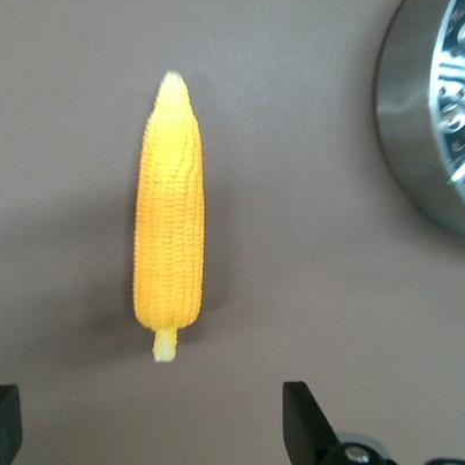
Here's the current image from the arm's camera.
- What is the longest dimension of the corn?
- 203 mm
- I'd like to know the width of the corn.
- 46 mm
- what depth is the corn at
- 291 mm
